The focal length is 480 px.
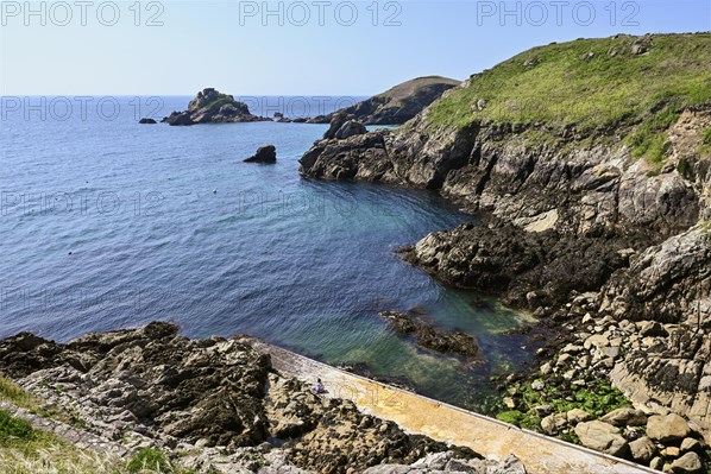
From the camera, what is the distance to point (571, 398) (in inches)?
1078

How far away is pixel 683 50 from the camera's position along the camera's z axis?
65.0 meters

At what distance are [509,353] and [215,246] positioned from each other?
37908mm

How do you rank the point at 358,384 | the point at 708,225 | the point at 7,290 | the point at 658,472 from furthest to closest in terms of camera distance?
1. the point at 7,290
2. the point at 708,225
3. the point at 358,384
4. the point at 658,472

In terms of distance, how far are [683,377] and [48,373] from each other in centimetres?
3536

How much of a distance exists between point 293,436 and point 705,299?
27.5 meters

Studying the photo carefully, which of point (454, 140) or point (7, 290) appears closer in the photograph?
point (7, 290)

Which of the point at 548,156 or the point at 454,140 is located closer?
the point at 548,156

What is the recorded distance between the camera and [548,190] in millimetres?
56213

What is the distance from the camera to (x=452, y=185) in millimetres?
71616

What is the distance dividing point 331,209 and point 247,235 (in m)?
15.0

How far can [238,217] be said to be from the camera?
6912 cm

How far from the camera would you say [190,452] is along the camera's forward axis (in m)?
21.7

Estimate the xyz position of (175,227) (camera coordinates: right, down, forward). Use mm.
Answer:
(-24429, -1289, 65123)

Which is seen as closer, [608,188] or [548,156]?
[608,188]

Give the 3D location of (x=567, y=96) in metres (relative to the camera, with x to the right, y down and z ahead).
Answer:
(30.08, -19.88, 68.04)

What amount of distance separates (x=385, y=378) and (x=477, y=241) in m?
19.1

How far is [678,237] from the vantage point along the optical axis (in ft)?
119

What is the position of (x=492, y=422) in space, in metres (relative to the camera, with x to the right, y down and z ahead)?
(7.11, 9.60, 24.87)

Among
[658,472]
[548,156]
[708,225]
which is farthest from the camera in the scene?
[548,156]

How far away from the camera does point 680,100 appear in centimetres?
5180

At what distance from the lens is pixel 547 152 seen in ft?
197

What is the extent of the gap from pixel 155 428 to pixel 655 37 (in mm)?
83977
